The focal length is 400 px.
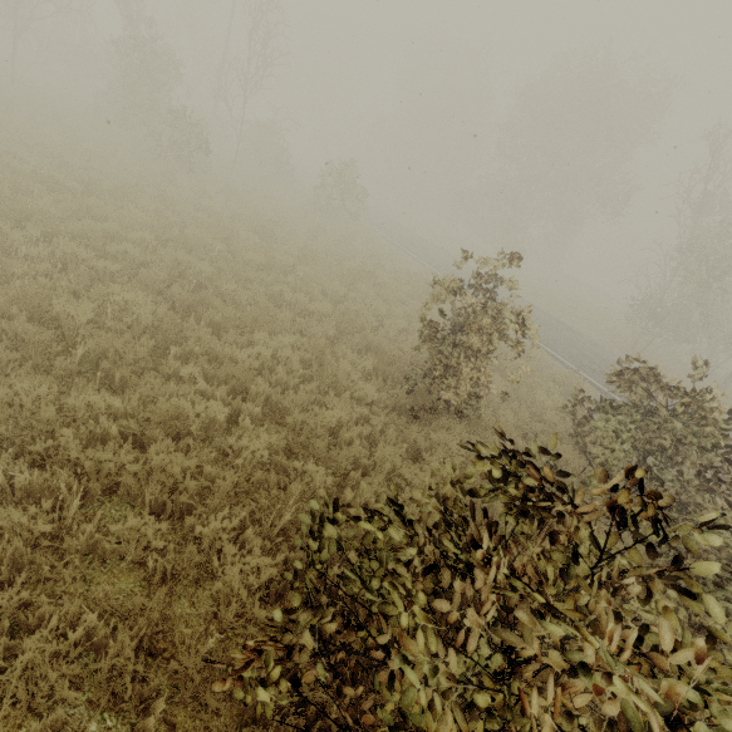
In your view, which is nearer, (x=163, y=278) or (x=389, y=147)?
(x=163, y=278)

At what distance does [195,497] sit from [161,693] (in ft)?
5.29

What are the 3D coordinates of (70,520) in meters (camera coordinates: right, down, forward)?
(-2.55, 1.33, 3.40)

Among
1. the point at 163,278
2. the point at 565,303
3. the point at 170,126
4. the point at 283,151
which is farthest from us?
the point at 565,303

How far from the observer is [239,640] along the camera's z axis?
3.45 meters

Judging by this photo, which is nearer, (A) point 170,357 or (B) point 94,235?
(A) point 170,357

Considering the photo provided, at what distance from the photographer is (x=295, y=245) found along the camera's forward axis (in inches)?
546

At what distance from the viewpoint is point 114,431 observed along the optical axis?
4338 millimetres

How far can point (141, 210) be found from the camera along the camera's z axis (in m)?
10.5

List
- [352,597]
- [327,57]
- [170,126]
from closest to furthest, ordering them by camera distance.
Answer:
[352,597], [170,126], [327,57]

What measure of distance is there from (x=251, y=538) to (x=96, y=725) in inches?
63.7

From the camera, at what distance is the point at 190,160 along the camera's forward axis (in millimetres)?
19124

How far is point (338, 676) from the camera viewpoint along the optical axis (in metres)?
3.16

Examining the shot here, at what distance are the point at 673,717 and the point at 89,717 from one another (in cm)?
340

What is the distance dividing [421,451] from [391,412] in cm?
107

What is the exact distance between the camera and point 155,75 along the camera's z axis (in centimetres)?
1763

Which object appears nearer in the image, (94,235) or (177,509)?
(177,509)

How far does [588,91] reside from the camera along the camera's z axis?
27.3 meters
